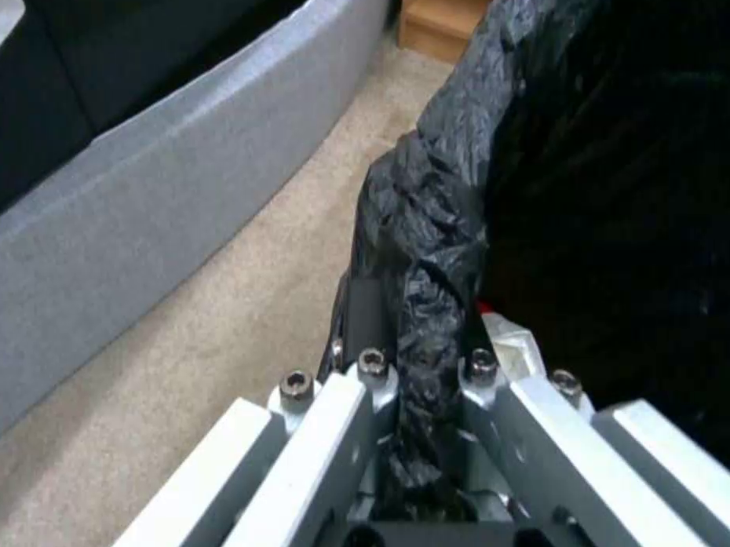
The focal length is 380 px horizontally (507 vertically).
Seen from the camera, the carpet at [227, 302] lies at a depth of 54.3 centimeters.
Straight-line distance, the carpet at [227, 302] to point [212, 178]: 13.0 centimeters.
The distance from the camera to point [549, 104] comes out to 14.6 centimeters.
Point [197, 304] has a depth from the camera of 53.9 centimeters.
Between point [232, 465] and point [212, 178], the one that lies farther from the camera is point [212, 178].
